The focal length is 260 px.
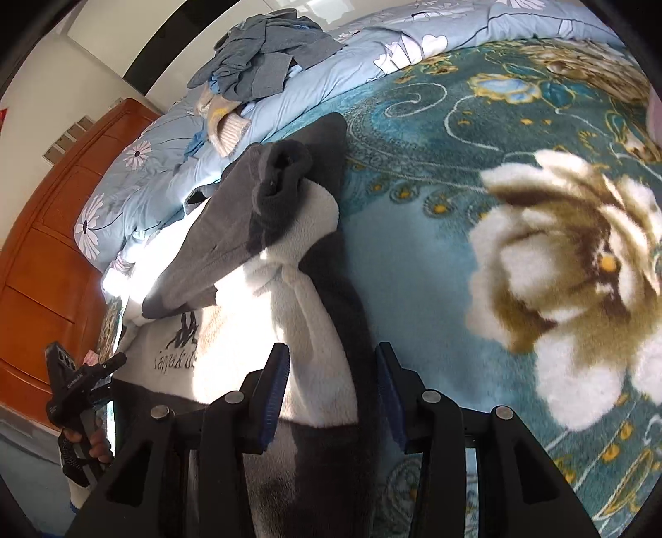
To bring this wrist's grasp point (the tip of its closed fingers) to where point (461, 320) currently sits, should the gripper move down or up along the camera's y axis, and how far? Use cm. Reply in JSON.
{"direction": "up", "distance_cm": 2.0}

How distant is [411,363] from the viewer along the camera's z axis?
11.3cm

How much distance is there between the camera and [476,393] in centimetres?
8.9

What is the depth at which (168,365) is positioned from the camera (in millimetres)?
215

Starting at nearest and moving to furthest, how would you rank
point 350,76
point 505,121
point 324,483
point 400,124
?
point 324,483
point 505,121
point 400,124
point 350,76

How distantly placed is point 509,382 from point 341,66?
0.438m

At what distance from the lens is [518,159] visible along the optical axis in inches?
4.64

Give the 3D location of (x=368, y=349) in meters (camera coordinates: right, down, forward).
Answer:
(0.019, 0.032, 0.121)

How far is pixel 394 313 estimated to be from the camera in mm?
129

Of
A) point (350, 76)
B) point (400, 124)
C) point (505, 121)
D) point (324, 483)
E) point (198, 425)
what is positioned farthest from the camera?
point (350, 76)

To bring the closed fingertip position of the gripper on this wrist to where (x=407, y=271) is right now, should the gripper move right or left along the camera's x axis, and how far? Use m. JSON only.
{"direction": "right", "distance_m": 0.041}

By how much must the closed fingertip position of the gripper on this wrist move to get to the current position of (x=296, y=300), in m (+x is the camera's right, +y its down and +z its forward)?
(-0.020, -0.028, 0.012)

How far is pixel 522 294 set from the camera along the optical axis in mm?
93

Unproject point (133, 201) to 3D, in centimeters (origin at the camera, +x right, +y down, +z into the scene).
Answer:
(-52.9, -22.3, 50.3)

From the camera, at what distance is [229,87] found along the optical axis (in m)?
0.324

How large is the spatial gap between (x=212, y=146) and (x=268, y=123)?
0.140 meters

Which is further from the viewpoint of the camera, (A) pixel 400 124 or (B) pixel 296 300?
(A) pixel 400 124

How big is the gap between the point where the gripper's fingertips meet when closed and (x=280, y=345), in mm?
29

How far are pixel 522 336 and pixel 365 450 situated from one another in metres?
0.088

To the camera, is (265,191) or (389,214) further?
(389,214)

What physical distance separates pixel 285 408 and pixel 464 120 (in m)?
0.247

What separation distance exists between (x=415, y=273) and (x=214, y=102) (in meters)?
0.475

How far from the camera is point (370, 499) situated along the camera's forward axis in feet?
0.290

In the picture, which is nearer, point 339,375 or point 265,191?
point 339,375

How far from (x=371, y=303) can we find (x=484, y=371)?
0.071 metres

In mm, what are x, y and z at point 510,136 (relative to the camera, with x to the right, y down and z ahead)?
(132, -108, 127)

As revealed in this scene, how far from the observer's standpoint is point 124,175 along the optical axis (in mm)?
637
